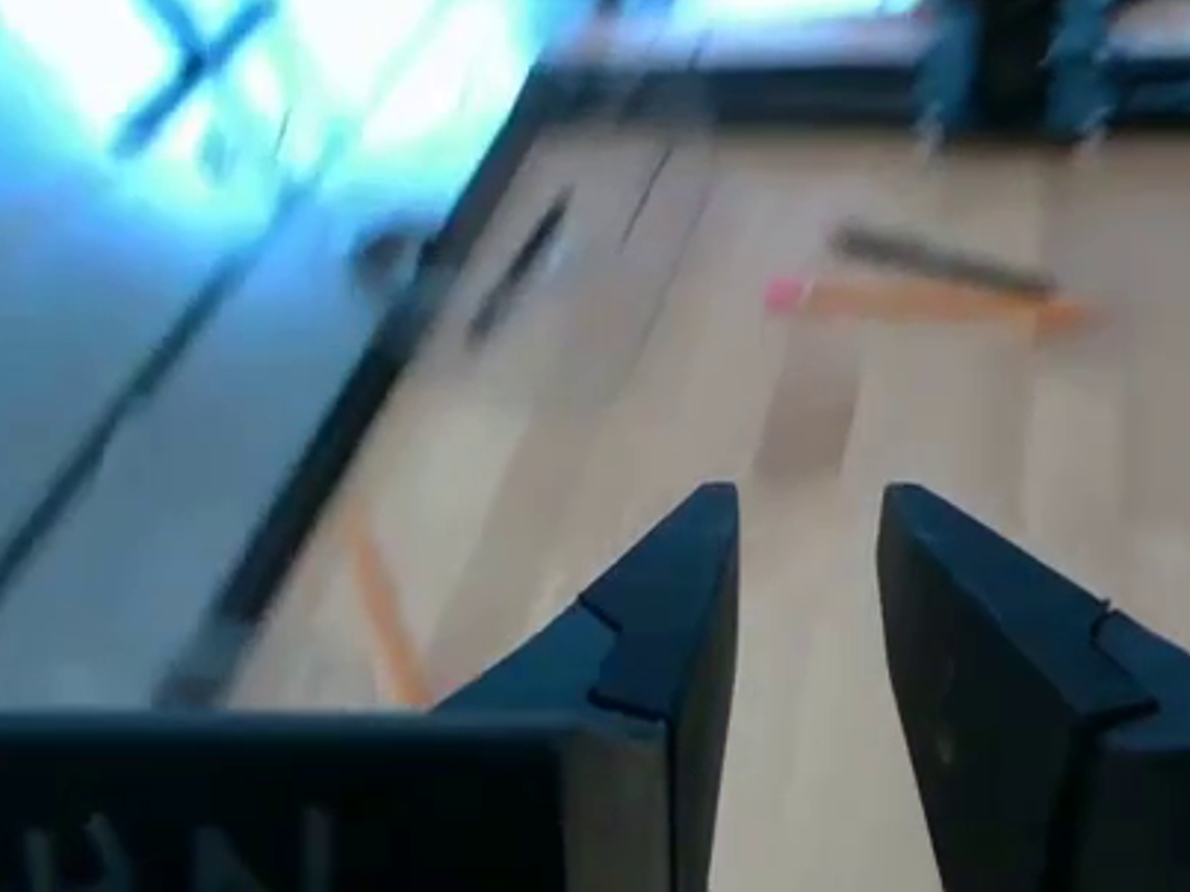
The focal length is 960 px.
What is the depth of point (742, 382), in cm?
56.5
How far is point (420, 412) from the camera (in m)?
0.591
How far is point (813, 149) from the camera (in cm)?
70.2
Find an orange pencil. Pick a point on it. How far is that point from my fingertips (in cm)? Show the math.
Where the fingertips would meet: pixel (815, 537), depth ~ 11.0 cm
Orange pencil: pixel (878, 299), depth ~ 59.0 cm
Forward = object depth - fingertip depth = 59.0 - 11.0 = 48.0 cm
Right of the fingertips ~ 8.4 cm
Down from the fingertips ~ -6.2 cm
Distance = sqrt(forward**2 + right**2 + down**2) = sqrt(48.0**2 + 8.4**2 + (-6.2)**2) = 49.1 cm
